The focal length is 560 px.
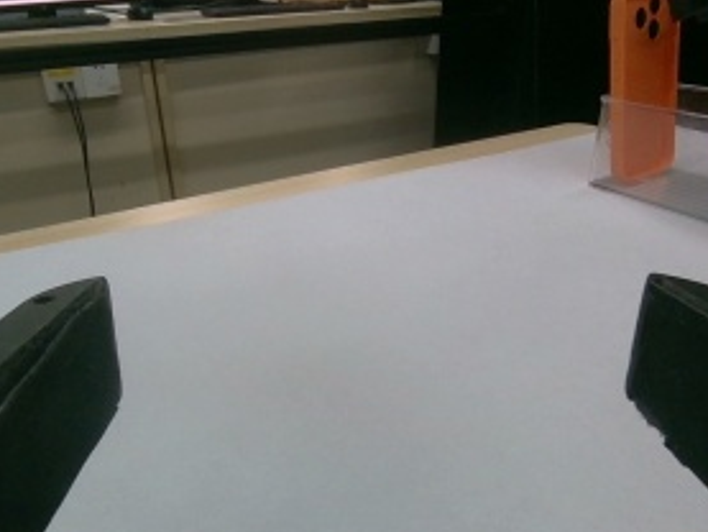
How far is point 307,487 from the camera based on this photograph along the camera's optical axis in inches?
7.80

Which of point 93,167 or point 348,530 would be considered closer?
point 348,530

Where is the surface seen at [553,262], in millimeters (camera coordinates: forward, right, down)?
(356, 124, -2)

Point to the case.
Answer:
(647, 78)

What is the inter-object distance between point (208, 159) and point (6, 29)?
56.9cm

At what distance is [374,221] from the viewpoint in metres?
0.411

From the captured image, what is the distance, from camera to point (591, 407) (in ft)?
0.781

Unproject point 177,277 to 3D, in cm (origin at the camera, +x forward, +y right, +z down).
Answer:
(33.4, -10.9, 0.7)

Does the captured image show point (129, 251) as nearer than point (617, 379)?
No

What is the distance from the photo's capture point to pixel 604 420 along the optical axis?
231mm

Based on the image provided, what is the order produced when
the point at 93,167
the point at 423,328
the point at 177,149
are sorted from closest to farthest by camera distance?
1. the point at 423,328
2. the point at 93,167
3. the point at 177,149

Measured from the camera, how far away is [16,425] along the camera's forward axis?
2.44 inches

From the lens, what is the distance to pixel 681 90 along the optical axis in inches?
18.66

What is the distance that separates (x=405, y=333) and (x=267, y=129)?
141.4 cm

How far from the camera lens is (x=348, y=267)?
1.137 ft

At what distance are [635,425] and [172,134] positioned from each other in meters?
1.430

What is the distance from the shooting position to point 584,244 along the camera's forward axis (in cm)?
37.8

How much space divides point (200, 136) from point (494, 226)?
4.138 ft
